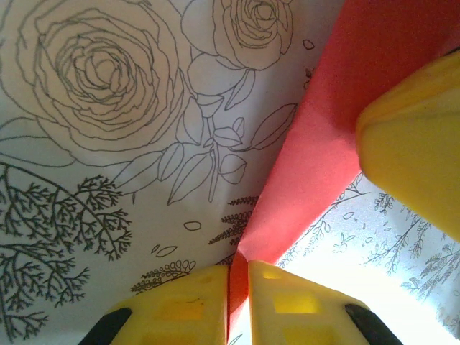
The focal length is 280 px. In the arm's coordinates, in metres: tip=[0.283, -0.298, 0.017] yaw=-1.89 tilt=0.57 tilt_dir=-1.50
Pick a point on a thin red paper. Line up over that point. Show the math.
Thin red paper: pixel (382, 39)
Going straight down, the gripper lands at: (234, 272)
Gap right in the image: about 0.046 m
Gap up in the image: about 0.074 m
Image right, in the arm's axes = (cos(yaw), sin(yaw)) = (cos(-1.89), sin(-1.89)) = (-0.314, -0.949)
Image up, in the arm's axes = (-sin(yaw), cos(yaw)) = (0.949, -0.314)
Move = gap right * image right + gap up * image up = 0.046 * (-0.314, -0.949) + 0.074 * (0.949, -0.314) = (0.056, -0.067) m
Target = tip + move = (0.283, -0.298) + (0.056, -0.067) = (0.339, -0.365) m
Distance to move = sqrt(0.056^2 + (-0.067)^2) = 0.087 m
Already lined up (within 0.02 m)? 0.087 >= 0.02, so no
